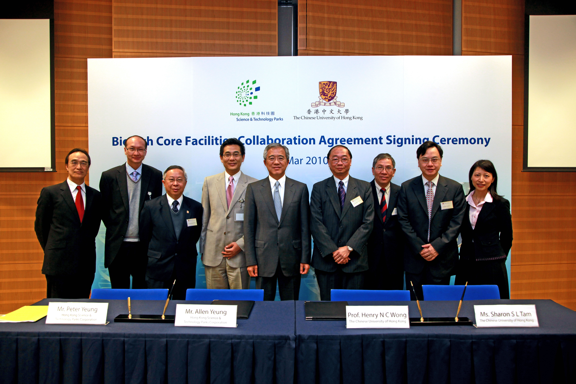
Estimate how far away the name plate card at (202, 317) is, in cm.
160.6
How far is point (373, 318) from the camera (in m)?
1.583
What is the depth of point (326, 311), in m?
1.788
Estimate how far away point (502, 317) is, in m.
1.589
